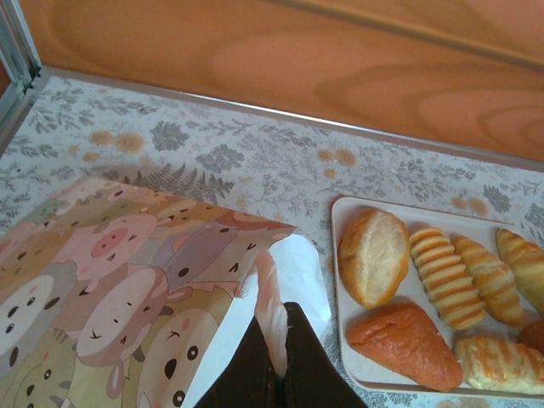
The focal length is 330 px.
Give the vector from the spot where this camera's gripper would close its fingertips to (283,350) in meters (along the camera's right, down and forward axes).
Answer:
(0.000, -0.004, -0.030)

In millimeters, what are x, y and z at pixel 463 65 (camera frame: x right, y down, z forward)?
(324, -234, 556)

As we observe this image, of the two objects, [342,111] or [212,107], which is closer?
[212,107]

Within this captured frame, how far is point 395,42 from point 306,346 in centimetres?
57.4

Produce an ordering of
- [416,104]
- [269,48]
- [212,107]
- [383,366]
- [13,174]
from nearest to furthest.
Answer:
[383,366] → [13,174] → [269,48] → [212,107] → [416,104]

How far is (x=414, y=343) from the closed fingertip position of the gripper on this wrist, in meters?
0.353

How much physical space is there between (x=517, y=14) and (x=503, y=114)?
0.207m

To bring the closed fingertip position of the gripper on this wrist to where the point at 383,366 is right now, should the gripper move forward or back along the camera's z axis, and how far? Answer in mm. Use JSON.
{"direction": "forward", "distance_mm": 296}

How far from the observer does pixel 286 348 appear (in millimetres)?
65

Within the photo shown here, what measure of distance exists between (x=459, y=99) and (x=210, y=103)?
460mm

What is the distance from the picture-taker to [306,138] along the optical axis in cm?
59.1

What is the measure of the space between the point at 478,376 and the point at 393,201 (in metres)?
0.270

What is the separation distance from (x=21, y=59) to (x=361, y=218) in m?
0.583

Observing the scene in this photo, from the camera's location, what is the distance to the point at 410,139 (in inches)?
25.99

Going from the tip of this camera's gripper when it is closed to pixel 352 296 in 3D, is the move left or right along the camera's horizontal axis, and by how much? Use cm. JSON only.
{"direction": "right", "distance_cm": 10.3}

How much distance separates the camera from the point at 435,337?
40.0 cm

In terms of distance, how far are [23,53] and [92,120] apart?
0.548 ft

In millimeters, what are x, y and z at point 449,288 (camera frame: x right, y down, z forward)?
(239, 115, 445)

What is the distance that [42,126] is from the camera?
0.475 metres

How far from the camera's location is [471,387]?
1.357ft

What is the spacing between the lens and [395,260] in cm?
42.0

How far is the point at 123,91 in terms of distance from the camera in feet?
1.797

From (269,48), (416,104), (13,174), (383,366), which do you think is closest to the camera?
(383,366)

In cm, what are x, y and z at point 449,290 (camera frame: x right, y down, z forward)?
(23.9, 11.8, 44.5)

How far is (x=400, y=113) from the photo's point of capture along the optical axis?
25.24 inches

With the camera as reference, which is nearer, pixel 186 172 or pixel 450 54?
pixel 186 172

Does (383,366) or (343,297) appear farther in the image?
(343,297)
